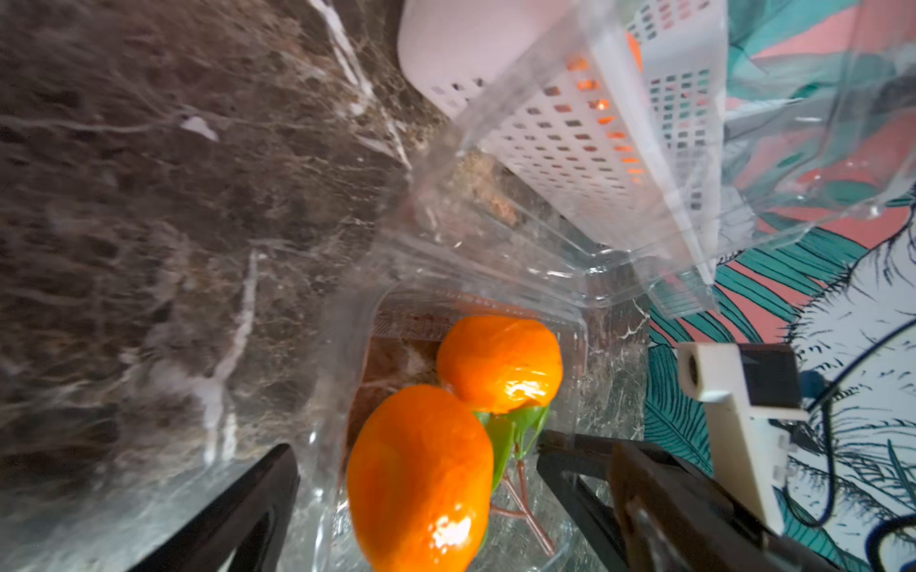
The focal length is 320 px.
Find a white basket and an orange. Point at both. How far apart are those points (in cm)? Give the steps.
White basket: at (612, 141), depth ~ 13.6 cm
Orange: at (421, 457), depth ~ 11.7 cm
Offset in the image plane ~ 14.0 cm
Depth offset = 13.6 - 11.7 = 1.9 cm
Total distance = sqrt(offset in the image plane**2 + depth offset**2) = sqrt(14.0**2 + 1.9**2) = 14.1 cm
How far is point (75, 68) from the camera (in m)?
0.086
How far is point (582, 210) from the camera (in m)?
0.248
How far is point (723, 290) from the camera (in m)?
0.564
